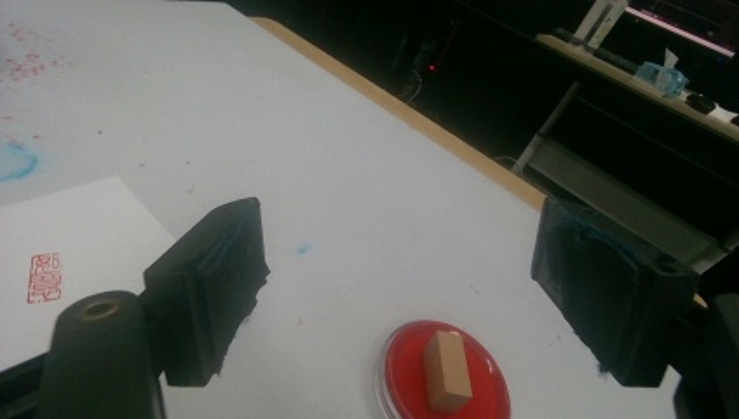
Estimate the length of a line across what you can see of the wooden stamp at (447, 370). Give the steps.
Actual size: about 2.3 cm
Edges: (425, 373), (467, 369)
Apparent size = sqrt((467 - 425)^2 + (373 - 369)^2) = 42 px
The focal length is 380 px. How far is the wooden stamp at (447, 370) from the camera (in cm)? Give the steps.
Depth = focal length * actual size / apparent size = 380 * 2.3 / 42 = 20.8 cm
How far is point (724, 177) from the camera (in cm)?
124.3
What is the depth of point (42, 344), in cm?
17.6
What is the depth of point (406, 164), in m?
0.41
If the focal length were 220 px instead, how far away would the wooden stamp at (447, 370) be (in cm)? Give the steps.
Depth = focal length * actual size / apparent size = 220 * 2.3 / 42 = 12.0 cm
